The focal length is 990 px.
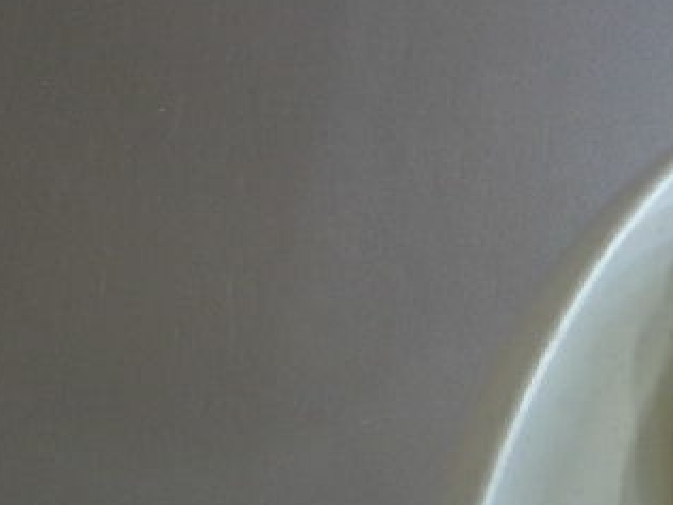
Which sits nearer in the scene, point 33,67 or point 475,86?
point 33,67

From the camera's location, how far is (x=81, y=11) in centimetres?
29.4

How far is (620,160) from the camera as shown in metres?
0.388

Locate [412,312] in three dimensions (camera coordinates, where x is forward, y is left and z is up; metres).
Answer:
(0.358, -0.027, -0.021)

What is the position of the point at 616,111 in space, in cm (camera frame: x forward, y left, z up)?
(38.4, -10.9, 5.5)

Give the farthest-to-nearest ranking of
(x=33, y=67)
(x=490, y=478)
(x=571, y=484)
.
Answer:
(x=33, y=67)
(x=571, y=484)
(x=490, y=478)

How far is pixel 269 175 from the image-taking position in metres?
0.327

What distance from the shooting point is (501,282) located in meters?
0.371

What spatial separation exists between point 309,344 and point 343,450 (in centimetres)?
4.2

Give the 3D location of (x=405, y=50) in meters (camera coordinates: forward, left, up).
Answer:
(0.343, -0.024, 0.071)

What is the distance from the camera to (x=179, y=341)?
0.321 metres

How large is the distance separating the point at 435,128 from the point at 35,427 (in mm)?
167

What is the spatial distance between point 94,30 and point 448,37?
125mm

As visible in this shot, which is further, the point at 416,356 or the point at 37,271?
the point at 416,356

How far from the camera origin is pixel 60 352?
0.305 metres

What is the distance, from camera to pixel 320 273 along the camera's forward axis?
33.9 cm

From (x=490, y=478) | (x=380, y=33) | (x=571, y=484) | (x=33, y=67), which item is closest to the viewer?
(x=490, y=478)

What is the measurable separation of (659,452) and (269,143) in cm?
17.4

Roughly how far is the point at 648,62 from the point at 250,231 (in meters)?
0.176

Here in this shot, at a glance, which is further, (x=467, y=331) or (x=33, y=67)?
(x=467, y=331)

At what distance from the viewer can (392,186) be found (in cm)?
34.8

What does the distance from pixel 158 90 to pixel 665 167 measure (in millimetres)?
175

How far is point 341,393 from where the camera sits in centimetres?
34.9
